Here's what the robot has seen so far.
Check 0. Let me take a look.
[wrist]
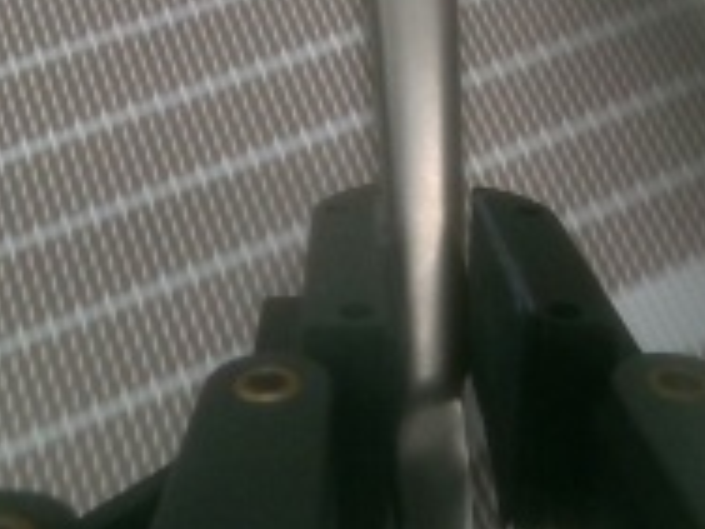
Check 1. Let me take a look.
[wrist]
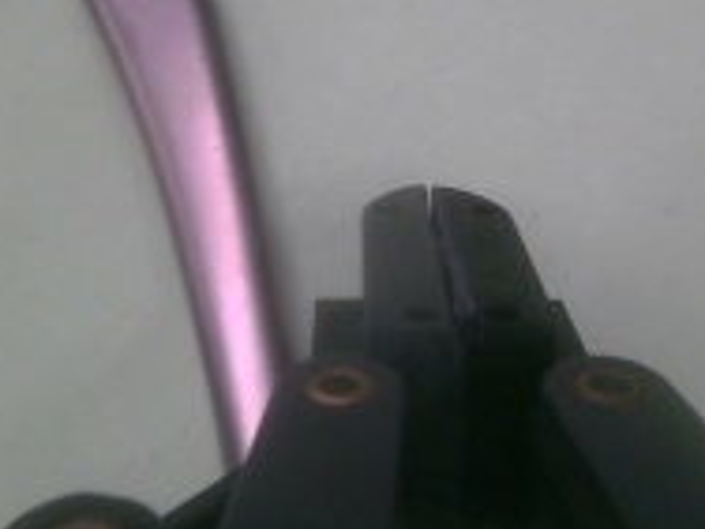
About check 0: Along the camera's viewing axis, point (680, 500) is 58 mm out.
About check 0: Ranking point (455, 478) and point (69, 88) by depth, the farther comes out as point (69, 88).
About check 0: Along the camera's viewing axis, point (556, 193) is 117 mm out.
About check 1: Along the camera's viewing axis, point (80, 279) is 113 mm out.
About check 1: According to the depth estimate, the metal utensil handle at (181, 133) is 118 mm from the camera.
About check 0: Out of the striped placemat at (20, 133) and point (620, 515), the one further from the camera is the striped placemat at (20, 133).
